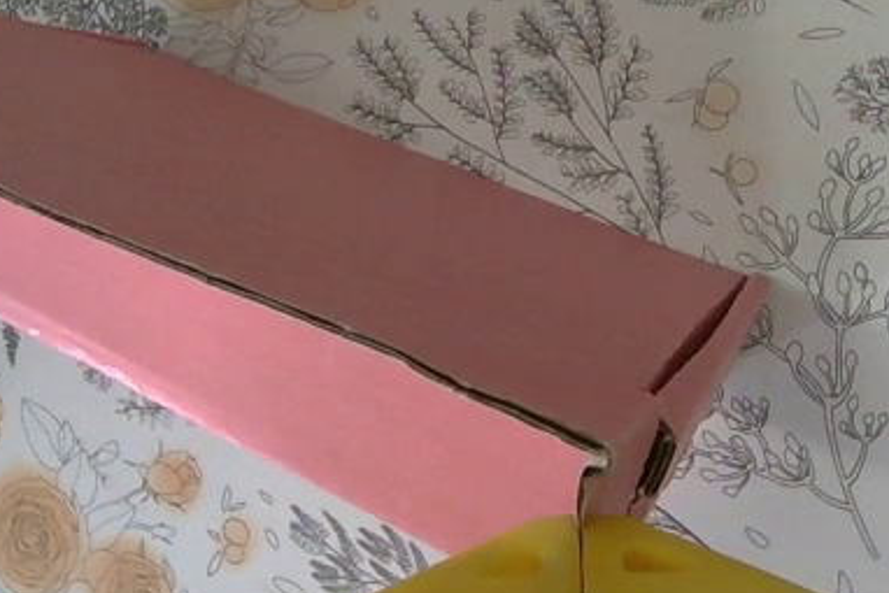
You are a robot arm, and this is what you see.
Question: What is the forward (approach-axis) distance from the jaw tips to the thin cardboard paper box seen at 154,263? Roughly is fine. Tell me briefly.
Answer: Roughly 0.03 meters.

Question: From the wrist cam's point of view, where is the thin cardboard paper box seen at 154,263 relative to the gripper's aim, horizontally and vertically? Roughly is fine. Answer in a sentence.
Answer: 0.05 meters left and 0.02 meters up should do it.

